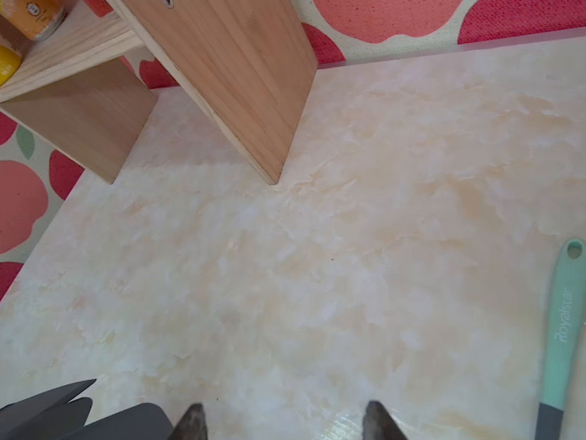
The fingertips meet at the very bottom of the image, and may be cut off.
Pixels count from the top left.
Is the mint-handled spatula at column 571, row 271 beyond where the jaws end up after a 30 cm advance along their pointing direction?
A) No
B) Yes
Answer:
A
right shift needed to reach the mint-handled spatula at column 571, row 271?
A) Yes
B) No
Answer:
A
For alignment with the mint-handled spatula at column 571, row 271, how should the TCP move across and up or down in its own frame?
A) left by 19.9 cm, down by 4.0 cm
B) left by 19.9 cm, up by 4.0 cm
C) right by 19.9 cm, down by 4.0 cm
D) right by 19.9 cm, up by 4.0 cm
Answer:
C
